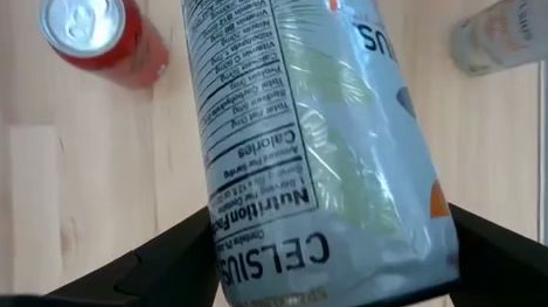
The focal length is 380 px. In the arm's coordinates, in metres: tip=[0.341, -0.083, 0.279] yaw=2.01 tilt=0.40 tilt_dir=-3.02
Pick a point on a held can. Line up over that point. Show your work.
Held can: at (312, 138)
Spot straight below the gripper: (334, 215)
Error right in the picture ≈ -0.012 m
Error up in the picture ≈ 0.020 m
Picture right, in the arm's axes = (cos(yaw), sin(yaw)) = (cos(2.01), sin(2.01)) = (-0.425, 0.905)
Picture up, in the arm's axes = (-sin(yaw), cos(yaw)) = (-0.905, -0.425)
Move = error right × picture right + error up × picture up = -0.012 × (-0.425, 0.905) + 0.020 × (-0.905, -0.425) = (-0.013, -0.019) m
New position = tip + move = (0.341, -0.083) + (-0.013, -0.019) = (0.328, -0.102) m
Distance to move = √((-0.013)² + (-0.019)²) = 0.023 m
Lined up before the move (within 0.02 m)? 0.023 ≥ 0.02, so no
